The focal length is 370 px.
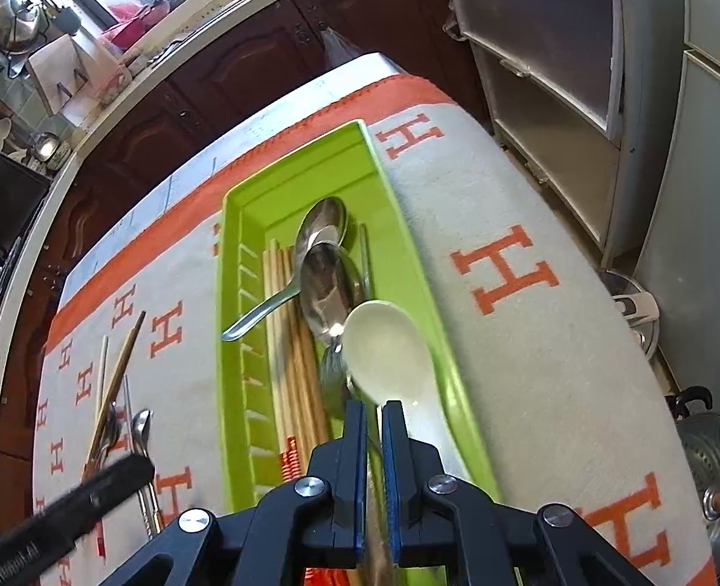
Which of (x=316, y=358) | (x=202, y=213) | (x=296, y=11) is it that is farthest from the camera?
(x=296, y=11)

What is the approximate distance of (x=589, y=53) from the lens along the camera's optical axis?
1.319ft

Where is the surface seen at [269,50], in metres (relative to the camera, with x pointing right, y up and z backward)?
(-0.229, 0.612, -0.771)

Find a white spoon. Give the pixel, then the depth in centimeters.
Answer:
[385, 355], 16.8 centimeters

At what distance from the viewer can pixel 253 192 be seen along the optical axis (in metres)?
0.262

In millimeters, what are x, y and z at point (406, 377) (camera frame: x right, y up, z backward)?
(21, -37, -163)

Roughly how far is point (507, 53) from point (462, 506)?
34.35 inches

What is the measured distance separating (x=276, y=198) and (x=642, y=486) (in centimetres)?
28.8

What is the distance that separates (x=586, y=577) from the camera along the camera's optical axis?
0.045 m

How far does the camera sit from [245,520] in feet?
0.219

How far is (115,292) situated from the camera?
381 millimetres

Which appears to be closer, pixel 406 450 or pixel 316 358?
pixel 406 450

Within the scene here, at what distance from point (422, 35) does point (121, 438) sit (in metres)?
1.053

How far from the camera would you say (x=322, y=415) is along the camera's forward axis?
0.607 ft

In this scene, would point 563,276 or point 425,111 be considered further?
point 425,111

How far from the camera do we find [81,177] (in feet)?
2.621

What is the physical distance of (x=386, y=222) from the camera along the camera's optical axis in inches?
9.35

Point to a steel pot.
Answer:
(717, 464)

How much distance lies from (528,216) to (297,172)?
161mm

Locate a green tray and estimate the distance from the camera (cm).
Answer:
(230, 391), 17.1 cm
